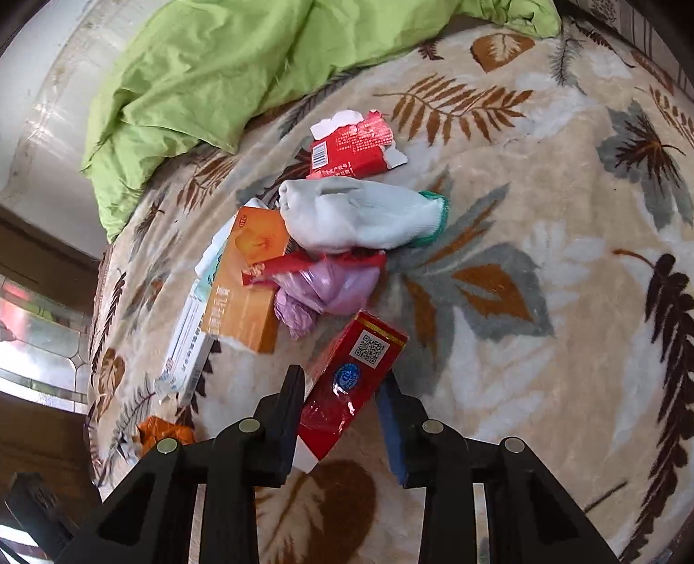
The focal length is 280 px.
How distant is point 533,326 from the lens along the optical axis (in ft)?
0.415

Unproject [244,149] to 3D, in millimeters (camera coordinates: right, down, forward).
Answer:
(-145, -193, 348)

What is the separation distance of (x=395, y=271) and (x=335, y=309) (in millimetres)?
49

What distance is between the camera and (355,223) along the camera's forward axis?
5.91 inches

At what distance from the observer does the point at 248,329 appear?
6.94 inches

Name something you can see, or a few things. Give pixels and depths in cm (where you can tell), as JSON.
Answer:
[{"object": "small orange wrapper", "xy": [162, 433]}, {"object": "orange box", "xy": [243, 291], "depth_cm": 18.1}, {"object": "torn red carton", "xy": [352, 146], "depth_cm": 23.0}, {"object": "white cloth", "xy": [356, 218], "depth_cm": 15.1}, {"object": "QR code", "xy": [369, 349], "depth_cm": 11.0}, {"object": "purple crumpled bag", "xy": [329, 286], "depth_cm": 14.9}]

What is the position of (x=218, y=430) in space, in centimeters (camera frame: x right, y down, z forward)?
(-10.4, 11.9, 18.3)

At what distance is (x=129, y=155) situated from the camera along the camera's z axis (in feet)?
1.096

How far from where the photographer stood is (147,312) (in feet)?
0.978

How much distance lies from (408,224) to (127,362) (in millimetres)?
397

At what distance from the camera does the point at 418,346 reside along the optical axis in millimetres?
154

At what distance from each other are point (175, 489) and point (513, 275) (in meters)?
0.181

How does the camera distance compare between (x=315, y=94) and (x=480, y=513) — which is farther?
(x=315, y=94)

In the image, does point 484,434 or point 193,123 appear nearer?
point 484,434

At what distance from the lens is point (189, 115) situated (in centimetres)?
30.3

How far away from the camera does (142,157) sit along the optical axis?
0.330 meters

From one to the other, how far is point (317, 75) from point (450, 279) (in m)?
0.380

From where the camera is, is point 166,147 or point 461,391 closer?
point 461,391
